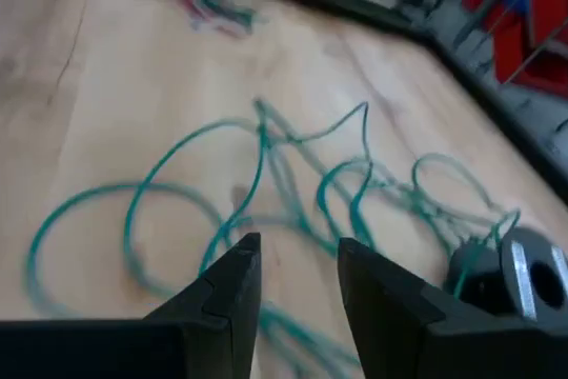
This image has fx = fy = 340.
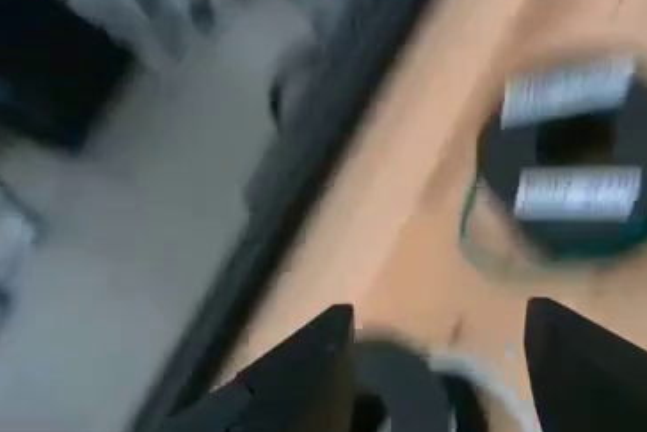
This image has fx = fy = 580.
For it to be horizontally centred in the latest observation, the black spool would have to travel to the left.
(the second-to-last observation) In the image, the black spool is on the right.
